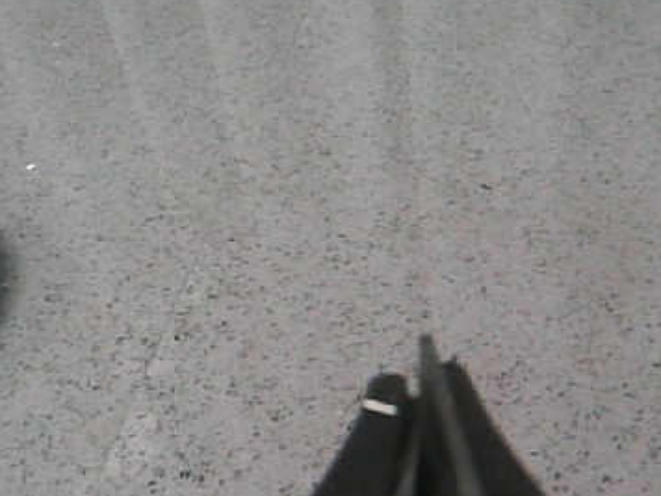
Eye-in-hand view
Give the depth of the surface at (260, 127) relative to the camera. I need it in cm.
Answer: 48.0 centimetres
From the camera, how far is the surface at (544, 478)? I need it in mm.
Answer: 287 millimetres
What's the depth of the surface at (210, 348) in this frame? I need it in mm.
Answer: 353 millimetres
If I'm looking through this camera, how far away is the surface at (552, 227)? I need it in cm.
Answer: 38.3 centimetres
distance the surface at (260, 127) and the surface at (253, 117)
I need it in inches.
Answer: 0.5 inches
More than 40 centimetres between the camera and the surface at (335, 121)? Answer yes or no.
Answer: Yes
